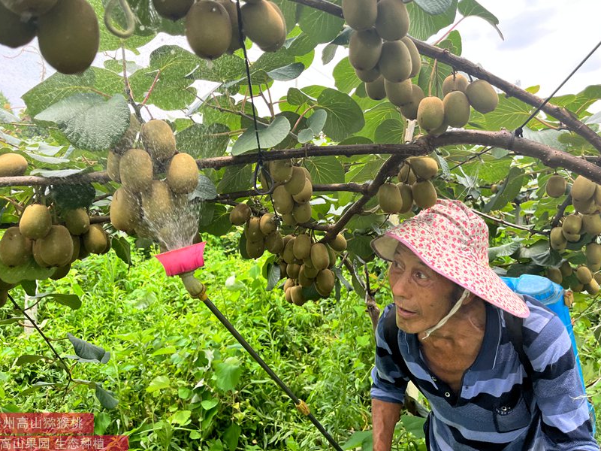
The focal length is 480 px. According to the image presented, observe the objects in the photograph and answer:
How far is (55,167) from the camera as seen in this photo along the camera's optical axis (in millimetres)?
1095

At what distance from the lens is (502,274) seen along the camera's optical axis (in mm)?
1966

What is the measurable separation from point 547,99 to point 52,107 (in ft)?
3.16

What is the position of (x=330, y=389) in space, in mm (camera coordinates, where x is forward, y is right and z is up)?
(2762, 175, -944)

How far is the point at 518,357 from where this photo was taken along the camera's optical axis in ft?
3.83

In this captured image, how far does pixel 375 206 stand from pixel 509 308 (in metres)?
0.71

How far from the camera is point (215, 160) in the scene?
1057 mm

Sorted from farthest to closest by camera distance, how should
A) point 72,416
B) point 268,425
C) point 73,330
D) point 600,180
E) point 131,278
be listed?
point 131,278, point 73,330, point 268,425, point 72,416, point 600,180

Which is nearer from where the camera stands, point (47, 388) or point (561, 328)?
point (561, 328)

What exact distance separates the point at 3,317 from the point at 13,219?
274 centimetres

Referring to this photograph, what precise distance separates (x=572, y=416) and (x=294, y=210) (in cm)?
84

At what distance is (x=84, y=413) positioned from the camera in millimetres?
2272

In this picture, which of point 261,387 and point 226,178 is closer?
point 226,178

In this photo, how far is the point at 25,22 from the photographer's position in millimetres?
448

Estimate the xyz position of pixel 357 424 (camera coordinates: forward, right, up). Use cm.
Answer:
(259, 31, -107)

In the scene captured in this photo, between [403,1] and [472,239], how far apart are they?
64 centimetres

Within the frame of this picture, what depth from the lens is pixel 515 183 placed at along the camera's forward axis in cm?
181

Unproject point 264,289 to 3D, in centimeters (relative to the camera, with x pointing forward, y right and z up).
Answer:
(368, -27, -49)

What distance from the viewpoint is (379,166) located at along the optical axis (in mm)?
1513

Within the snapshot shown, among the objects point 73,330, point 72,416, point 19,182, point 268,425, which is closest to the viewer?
point 19,182

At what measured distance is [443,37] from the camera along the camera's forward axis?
3.54ft

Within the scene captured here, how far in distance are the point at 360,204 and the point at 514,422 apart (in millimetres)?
711

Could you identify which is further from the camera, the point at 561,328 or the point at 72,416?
the point at 72,416
